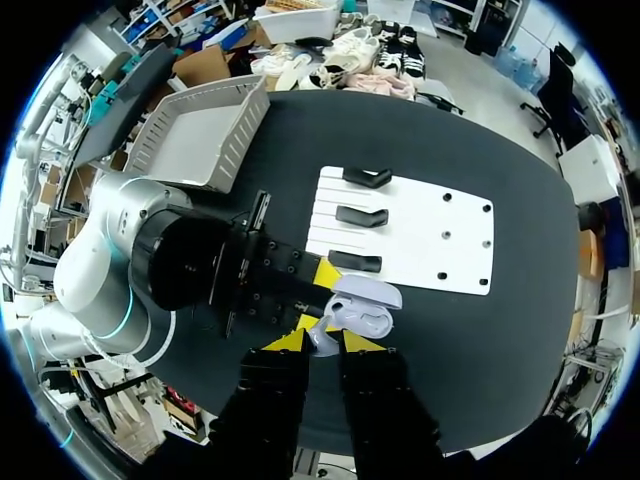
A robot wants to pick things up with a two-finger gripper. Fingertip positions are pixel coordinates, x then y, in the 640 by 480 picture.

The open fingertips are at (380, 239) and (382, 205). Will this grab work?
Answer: Yes

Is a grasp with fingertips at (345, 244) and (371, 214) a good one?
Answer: No

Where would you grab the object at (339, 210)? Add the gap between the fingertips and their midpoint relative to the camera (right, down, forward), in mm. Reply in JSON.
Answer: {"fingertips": [[359, 234], [362, 205]], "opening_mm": 43, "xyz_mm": [50, -43, 288]}

